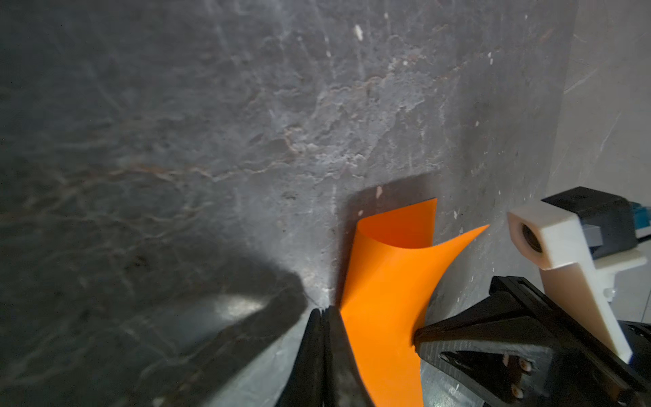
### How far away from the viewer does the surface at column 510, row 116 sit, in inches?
Close to 10.1 inches.

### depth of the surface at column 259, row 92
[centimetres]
It's about 7.4 centimetres away.

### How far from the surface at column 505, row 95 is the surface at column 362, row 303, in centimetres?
It's about 24.8 centimetres.

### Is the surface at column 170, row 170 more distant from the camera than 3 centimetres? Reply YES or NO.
YES

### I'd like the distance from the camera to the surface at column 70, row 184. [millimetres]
50 millimetres.

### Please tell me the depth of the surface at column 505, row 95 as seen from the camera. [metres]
The surface at column 505, row 95 sits about 0.232 metres away.

